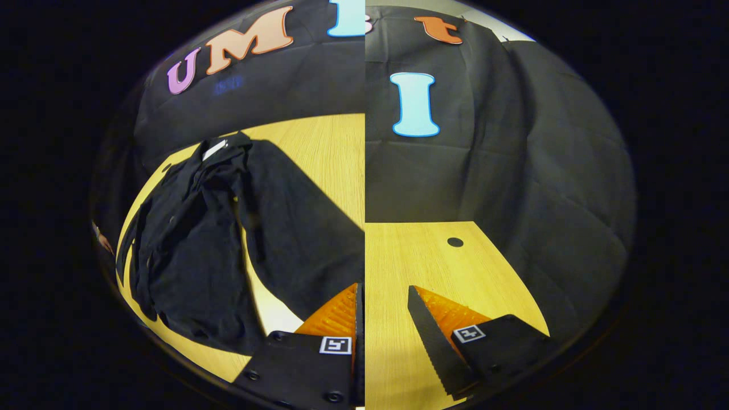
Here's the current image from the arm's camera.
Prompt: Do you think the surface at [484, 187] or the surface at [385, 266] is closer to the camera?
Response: The surface at [385, 266].

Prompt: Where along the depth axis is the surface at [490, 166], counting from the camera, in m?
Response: 0.581 m.

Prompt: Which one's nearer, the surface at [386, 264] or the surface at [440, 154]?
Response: The surface at [386, 264].

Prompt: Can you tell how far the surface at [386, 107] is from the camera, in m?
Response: 0.543 m.

